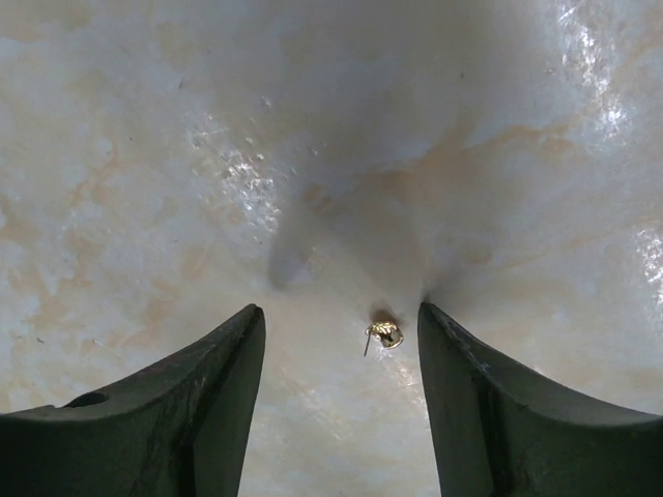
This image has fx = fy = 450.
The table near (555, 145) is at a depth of 0.106 metres.
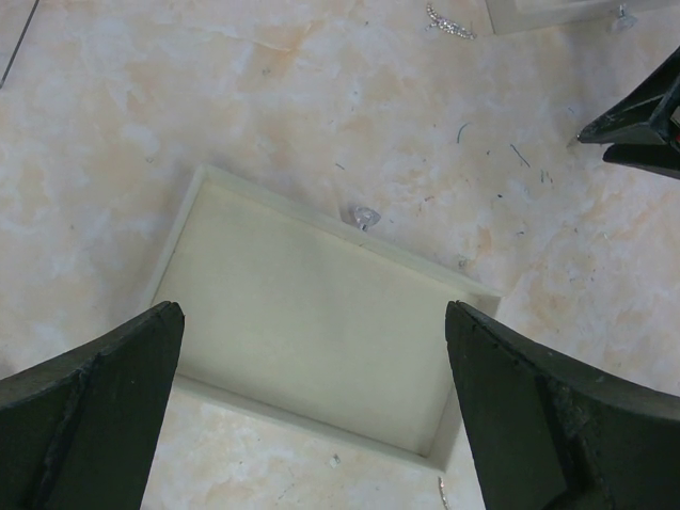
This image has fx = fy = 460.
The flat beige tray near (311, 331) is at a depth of 0.315 metres.
